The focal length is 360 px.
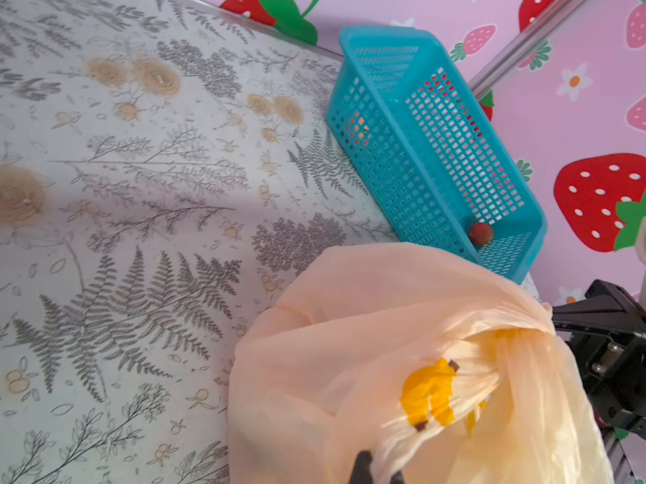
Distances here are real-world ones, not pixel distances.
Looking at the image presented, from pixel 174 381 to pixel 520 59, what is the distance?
82.3 centimetres

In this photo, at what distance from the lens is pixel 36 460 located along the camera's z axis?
0.238 m

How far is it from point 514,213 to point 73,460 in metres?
0.604

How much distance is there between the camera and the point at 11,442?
9.31 inches

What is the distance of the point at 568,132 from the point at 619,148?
0.318ft

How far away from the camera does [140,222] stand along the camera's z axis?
1.078ft

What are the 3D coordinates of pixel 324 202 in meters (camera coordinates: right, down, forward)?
(0.004, -0.043, 0.448)

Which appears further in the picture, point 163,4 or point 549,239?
point 549,239

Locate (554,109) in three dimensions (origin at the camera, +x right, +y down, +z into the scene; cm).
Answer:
(46.8, -25.1, 68.1)

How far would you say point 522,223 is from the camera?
0.560 metres

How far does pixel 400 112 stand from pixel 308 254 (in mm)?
341

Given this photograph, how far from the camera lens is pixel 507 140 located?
76.3cm

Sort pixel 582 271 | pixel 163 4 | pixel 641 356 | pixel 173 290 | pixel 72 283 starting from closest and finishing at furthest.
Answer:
pixel 641 356 → pixel 72 283 → pixel 173 290 → pixel 163 4 → pixel 582 271

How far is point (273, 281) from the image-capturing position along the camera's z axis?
36.8 centimetres

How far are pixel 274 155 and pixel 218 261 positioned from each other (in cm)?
14.6

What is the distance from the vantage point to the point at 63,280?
0.285 m

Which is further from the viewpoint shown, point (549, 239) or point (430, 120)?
point (549, 239)

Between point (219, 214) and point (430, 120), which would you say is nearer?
point (219, 214)

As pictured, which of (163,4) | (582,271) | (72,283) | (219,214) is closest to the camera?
(72,283)

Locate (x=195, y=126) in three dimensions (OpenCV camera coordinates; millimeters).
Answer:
(-125, -108, 397)

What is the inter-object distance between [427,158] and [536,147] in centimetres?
29.1

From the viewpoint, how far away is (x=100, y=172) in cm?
33.0

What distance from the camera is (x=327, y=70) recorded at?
56.1 cm
